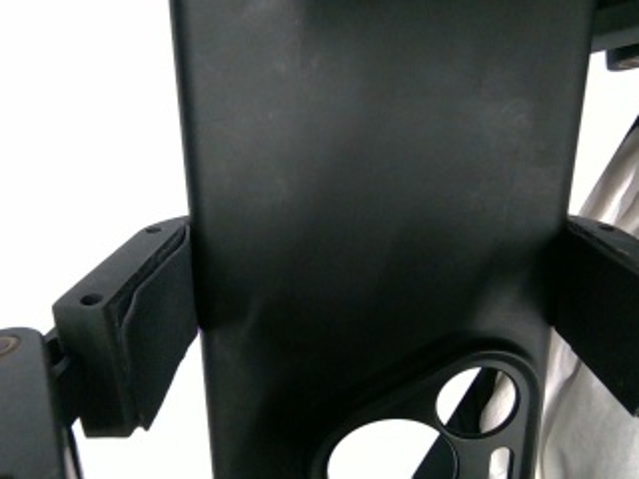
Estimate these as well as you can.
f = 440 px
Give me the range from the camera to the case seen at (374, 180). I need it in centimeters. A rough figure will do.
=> 8 centimeters.
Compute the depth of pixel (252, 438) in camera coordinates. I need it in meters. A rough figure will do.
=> 0.09 meters.
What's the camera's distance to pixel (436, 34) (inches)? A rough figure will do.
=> 3 inches.
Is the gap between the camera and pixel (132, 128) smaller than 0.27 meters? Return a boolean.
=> True
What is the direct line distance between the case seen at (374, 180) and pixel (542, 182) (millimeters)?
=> 31 millimeters.
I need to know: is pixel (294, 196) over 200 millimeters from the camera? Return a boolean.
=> False
